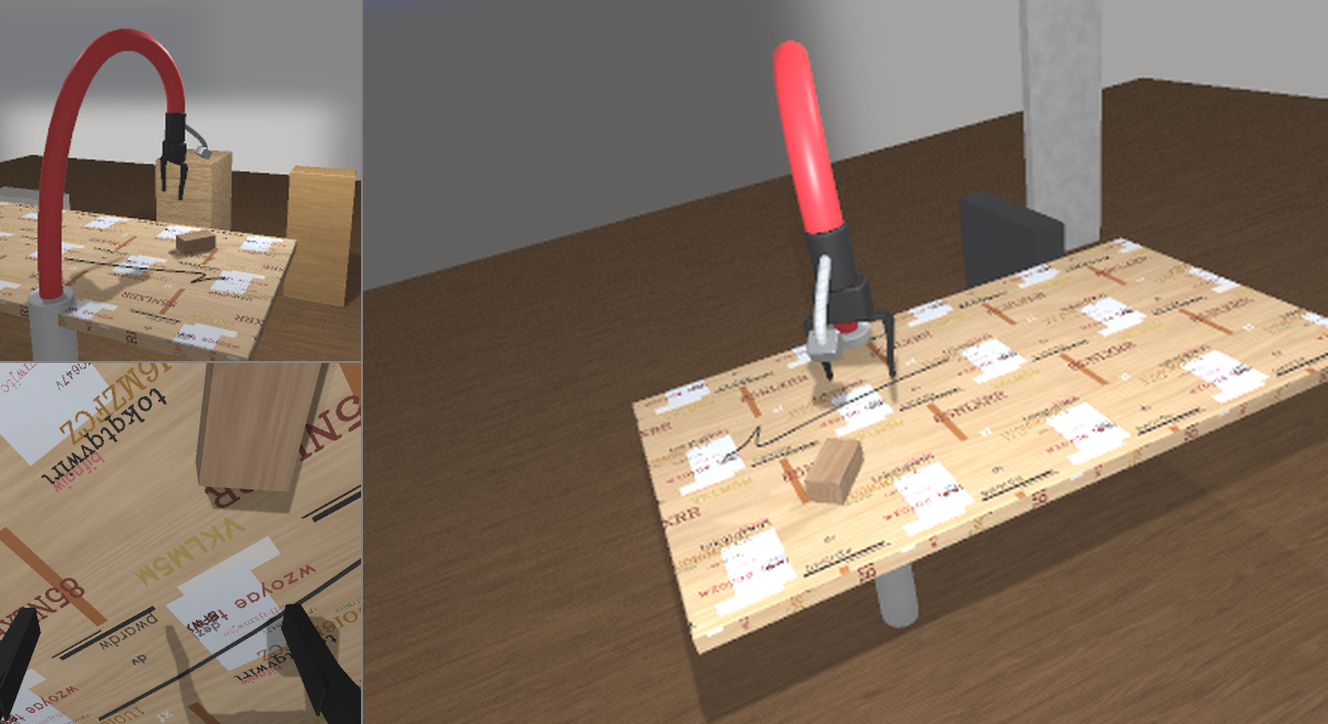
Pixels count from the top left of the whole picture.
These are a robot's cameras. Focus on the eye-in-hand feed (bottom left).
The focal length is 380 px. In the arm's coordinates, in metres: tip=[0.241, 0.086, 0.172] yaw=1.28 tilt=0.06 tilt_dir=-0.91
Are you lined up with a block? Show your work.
Block: at (259, 384)
Where the gripper would land: (166, 463)
Gap right in the picture ≈ 0.046 m
Gap up in the picture ≈ 0.055 m
Picture right, in the arm's axes = (cos(yaw), sin(yaw)) = (cos(1.28), sin(1.28)) = (0.287, 0.958)
Picture up, in the arm's axes = (-sin(yaw), cos(yaw)) = (-0.958, 0.287)
Move = gap right * picture right + gap up * picture up = 0.046 * (0.287, 0.958) + 0.055 * (-0.958, 0.287) = (-0.039, 0.060) m
Goal = tip + move = (0.241, 0.086) + (-0.039, 0.060) = (0.202, 0.146) m
Distance to move = sqrt((-0.039)^2 + 0.060^2) = 0.072 m
Lined up (within 0.02 m)? 0.072 >= 0.02, so no
